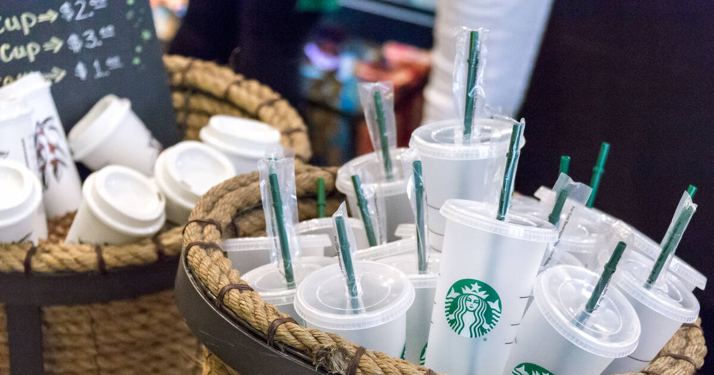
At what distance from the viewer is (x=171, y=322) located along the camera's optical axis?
991 mm

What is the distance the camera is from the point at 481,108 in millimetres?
821

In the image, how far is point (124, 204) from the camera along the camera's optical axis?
3.33 ft

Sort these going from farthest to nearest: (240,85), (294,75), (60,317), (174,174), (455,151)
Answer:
(294,75) > (240,85) > (174,174) > (60,317) > (455,151)

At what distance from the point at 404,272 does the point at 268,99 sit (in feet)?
2.51

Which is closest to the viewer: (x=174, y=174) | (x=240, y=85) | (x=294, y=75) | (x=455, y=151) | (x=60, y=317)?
(x=455, y=151)

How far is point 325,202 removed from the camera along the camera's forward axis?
100 centimetres

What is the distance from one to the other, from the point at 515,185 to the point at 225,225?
111 centimetres

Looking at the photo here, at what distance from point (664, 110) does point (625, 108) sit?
0.10m

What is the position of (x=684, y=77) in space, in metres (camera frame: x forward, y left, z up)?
(1.26, -0.70, 0.23)

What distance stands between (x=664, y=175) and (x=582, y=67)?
0.33 m

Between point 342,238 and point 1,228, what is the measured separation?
55cm

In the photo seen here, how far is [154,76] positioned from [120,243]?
0.49 metres

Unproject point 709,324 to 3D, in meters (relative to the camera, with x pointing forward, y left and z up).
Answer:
(1.18, -0.70, -0.27)

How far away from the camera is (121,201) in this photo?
1.02 meters

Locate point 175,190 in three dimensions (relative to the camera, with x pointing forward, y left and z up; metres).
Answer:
(1.09, 0.33, 0.00)

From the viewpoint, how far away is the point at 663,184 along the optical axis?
1.32m

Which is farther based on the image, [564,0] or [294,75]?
[294,75]

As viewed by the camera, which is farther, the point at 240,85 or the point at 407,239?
the point at 240,85

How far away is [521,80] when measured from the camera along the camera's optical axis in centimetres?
155

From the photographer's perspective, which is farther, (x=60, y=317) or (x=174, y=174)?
(x=174, y=174)

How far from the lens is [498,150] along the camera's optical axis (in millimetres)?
751

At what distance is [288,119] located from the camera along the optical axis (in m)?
1.34
